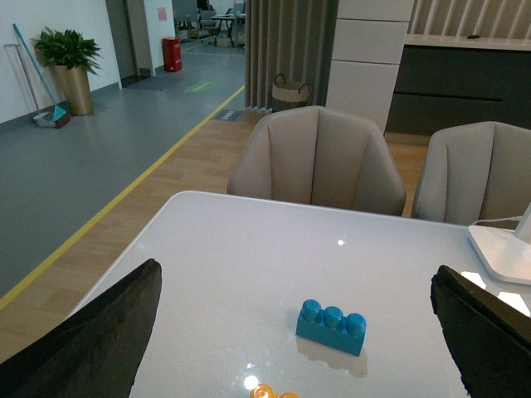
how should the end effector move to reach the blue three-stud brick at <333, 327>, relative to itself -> right by 8.4 cm, down by 30.1 cm and forward by 22.7 cm
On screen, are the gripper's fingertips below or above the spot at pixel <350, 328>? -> above
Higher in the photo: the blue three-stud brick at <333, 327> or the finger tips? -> the finger tips
